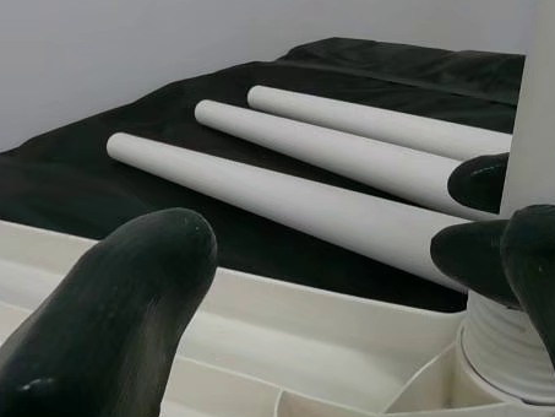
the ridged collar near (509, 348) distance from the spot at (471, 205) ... 2.6 in
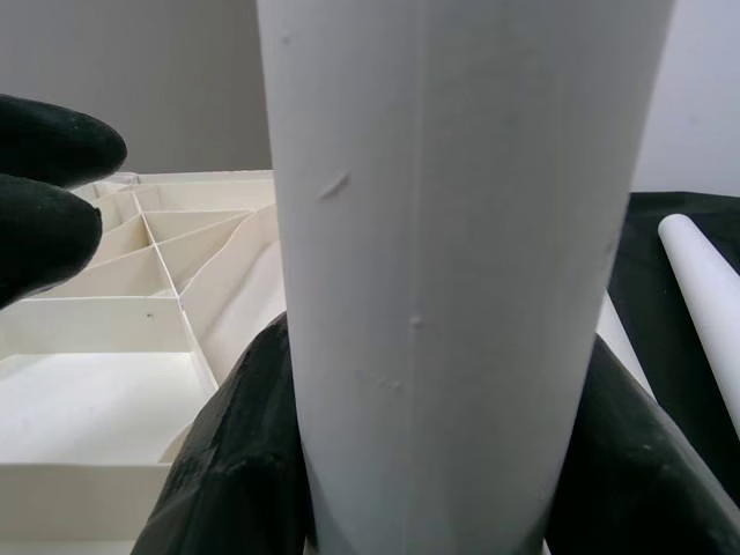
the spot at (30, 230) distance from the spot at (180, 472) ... 2.8 in
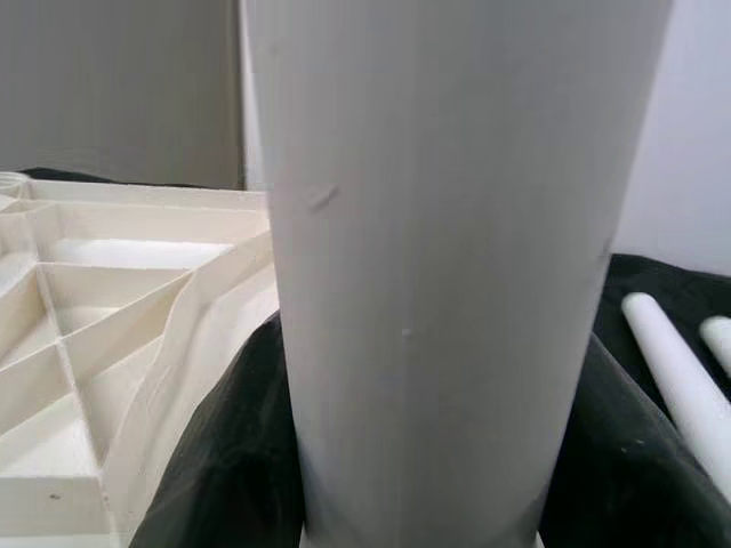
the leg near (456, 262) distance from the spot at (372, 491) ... 1.2 in
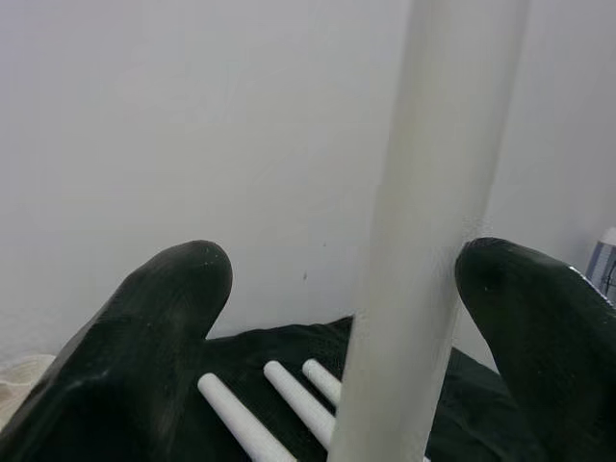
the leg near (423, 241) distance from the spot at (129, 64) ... 18.6 in
